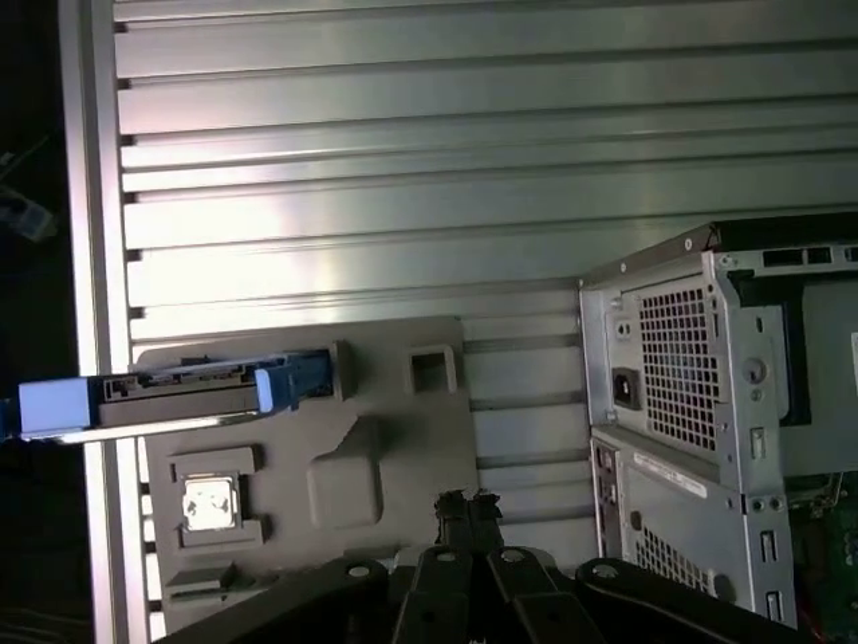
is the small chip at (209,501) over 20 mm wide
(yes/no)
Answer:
yes
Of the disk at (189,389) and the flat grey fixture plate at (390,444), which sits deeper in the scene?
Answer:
I'd go with the flat grey fixture plate.
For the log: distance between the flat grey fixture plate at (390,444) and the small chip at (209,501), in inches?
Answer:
4.7 in or so.
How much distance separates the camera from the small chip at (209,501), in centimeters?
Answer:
About 33.5 cm from the camera.
